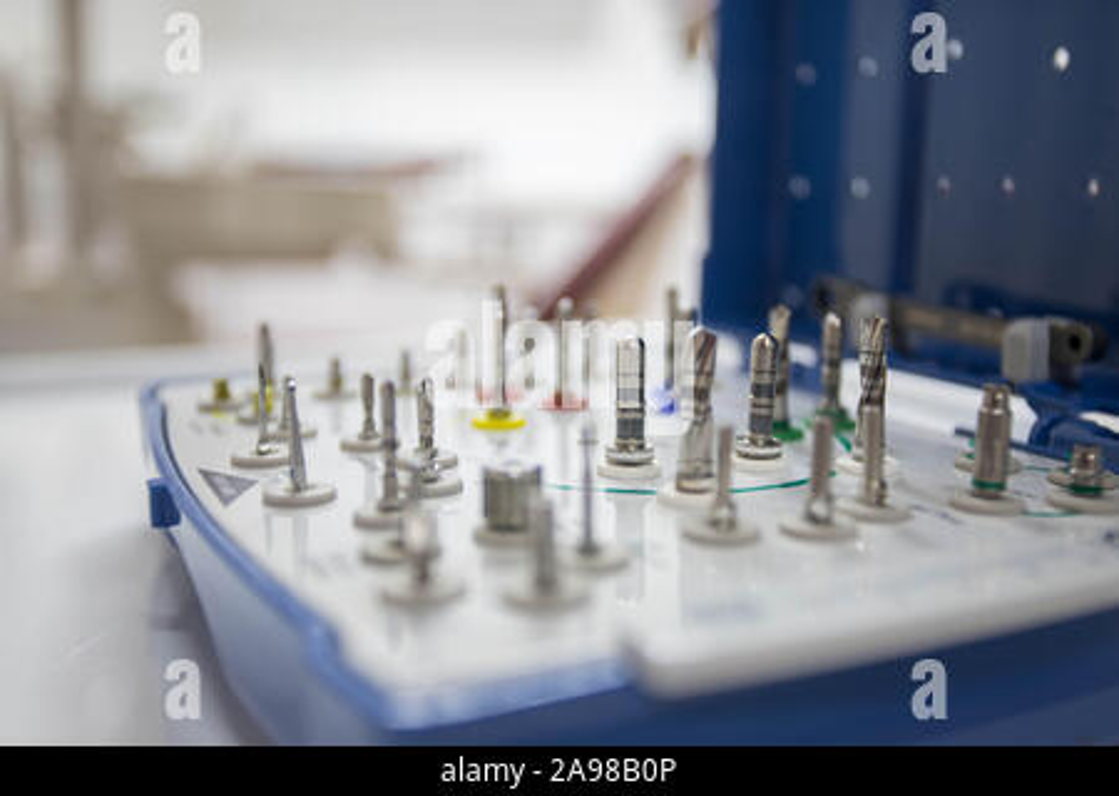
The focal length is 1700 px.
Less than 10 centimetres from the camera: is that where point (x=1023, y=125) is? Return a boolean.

false

